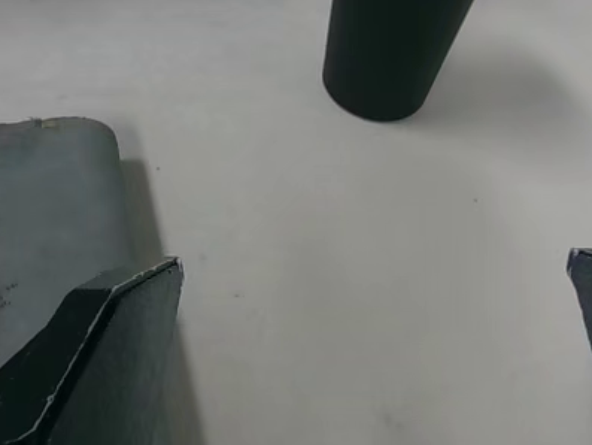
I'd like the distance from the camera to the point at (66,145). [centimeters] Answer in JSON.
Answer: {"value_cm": 19.6}
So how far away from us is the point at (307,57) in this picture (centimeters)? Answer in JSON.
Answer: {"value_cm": 27.4}
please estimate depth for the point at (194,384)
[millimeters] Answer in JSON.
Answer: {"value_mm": 179}
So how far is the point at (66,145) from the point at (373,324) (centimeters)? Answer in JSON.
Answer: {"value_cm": 11.9}
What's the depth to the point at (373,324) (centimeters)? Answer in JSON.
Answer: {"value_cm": 19.9}
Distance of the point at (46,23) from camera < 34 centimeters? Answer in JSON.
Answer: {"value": true}
